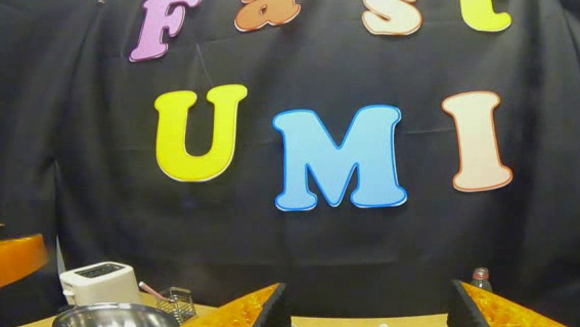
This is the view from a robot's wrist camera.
Compute the norm of the vector from the spot at pixel (507, 142) to the spot at pixel (171, 18). Answer in meters. Number only. Answer: 1.260
If I'm looking through this camera, how far away is the spot at pixel (288, 213) (meters)? Number only. Answer: 0.909
Seen from the camera, which is farther off, the spot at pixel (171, 18) or the spot at pixel (427, 324)? Answer: spot at pixel (171, 18)
